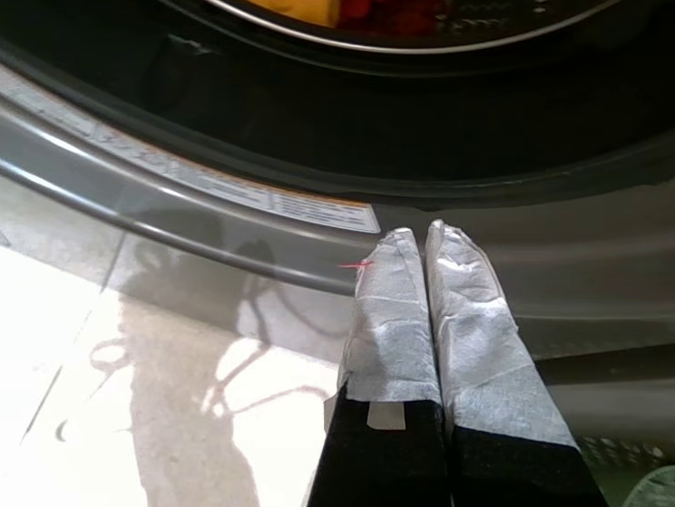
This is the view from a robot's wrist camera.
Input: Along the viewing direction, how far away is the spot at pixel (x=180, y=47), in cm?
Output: 35.5 cm
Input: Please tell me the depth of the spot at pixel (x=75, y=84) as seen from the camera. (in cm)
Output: 33.8 cm
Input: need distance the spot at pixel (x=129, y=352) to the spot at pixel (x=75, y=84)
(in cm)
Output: 37.5 cm
